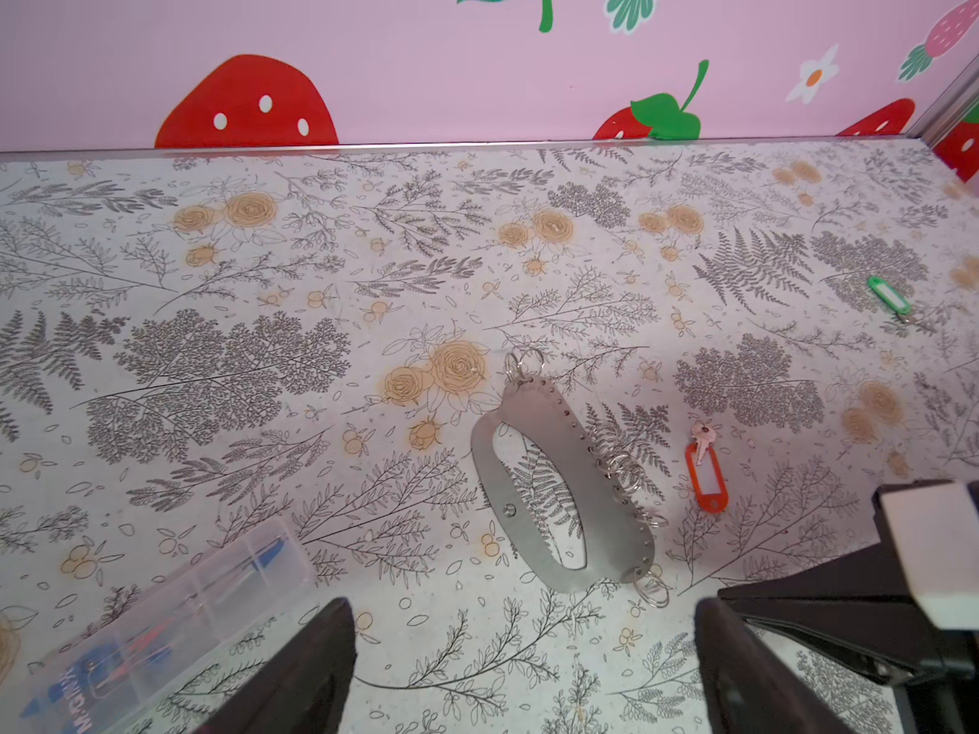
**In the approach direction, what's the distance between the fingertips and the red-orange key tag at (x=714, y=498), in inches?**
6.5 in

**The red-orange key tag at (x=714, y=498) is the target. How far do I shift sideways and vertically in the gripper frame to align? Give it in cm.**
right by 13.6 cm, then down by 11.0 cm

